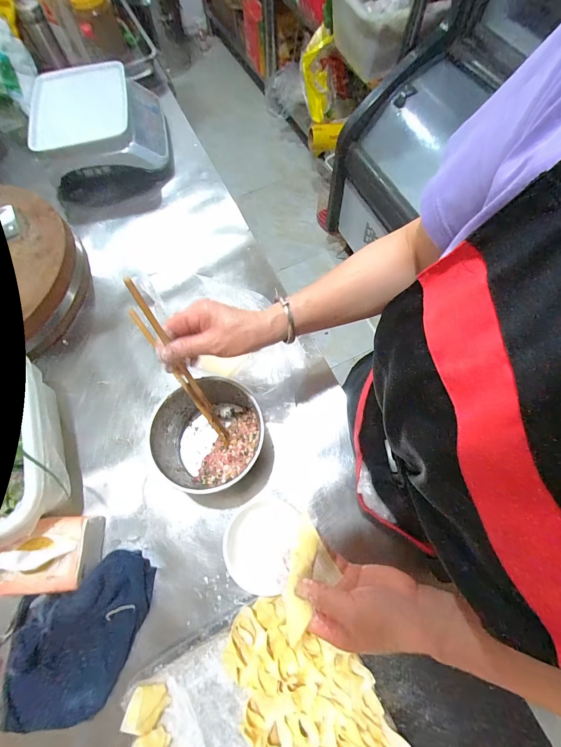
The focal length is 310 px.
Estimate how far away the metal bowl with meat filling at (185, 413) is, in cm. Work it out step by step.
Edge pixels: (206, 376), (206, 494)
Real span ≈ 18.5 cm
Span in pixels = 494 - 376 = 118 px
Depth = focal length · real span / span in pixels = 310 · 18.5 / 118 = 48.6 cm
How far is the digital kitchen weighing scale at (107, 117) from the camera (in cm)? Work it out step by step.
Edge pixels: (27, 135), (169, 135)
Real span ≈ 31.2 cm
Span in pixels = 169 - 27 = 142 px
Depth = focal length · real span / span in pixels = 310 · 31.2 / 142 = 68.1 cm
